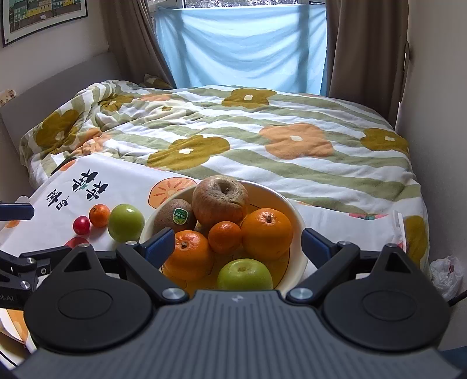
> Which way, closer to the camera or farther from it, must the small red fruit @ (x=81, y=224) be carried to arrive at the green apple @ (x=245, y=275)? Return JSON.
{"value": "closer"}
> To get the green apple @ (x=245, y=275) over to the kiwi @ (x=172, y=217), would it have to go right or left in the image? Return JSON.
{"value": "left"}
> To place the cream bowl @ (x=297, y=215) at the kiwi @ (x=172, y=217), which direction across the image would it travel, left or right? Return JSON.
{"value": "left"}
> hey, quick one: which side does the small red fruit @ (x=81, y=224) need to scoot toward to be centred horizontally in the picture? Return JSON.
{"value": "right"}
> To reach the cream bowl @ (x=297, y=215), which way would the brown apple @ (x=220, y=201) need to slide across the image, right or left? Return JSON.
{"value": "right"}
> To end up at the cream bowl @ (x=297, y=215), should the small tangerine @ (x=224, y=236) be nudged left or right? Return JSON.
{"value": "right"}
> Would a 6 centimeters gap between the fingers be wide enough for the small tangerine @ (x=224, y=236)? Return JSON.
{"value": true}
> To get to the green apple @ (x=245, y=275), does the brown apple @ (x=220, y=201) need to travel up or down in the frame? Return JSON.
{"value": "down"}
